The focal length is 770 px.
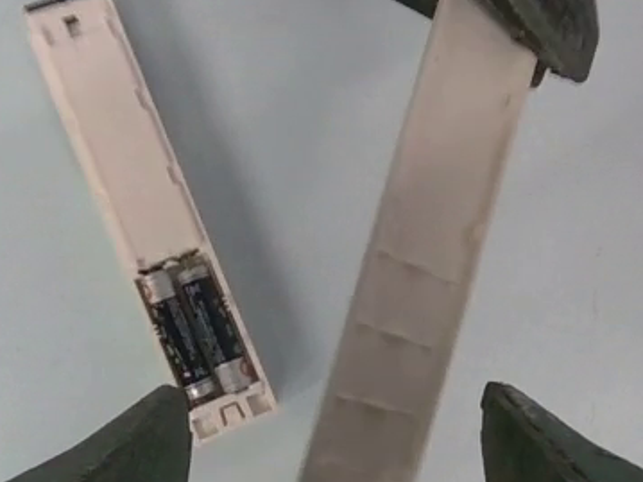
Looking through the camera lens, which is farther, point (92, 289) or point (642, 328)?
point (642, 328)

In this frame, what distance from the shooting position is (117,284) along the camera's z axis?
10.41 inches

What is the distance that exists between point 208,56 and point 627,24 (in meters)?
0.165

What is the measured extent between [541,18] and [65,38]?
0.161m

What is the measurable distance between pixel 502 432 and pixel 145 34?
0.679ft

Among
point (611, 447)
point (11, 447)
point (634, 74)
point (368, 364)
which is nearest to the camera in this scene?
point (368, 364)

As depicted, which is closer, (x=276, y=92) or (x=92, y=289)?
(x=92, y=289)

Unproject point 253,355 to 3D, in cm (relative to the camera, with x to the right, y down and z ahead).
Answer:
(-2.2, 3.7, 24.7)

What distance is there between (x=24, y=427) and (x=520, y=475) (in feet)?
0.630

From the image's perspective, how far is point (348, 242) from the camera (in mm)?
279

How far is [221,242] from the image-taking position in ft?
0.893

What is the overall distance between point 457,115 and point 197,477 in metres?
0.167

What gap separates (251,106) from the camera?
0.923ft

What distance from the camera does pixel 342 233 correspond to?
0.280 metres

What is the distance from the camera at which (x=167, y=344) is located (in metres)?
0.243

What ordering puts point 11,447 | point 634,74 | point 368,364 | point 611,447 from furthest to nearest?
point 634,74, point 611,447, point 11,447, point 368,364

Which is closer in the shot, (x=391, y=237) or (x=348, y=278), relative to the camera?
(x=391, y=237)

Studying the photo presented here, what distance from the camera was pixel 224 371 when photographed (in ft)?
0.800

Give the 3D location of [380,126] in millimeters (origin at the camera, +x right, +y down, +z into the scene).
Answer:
(22, -42, 288)

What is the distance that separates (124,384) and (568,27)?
180 millimetres

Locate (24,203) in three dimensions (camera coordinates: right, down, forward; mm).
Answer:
(-100, -12, 264)

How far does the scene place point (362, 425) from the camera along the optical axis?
0.456ft

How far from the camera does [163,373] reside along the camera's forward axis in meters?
0.260
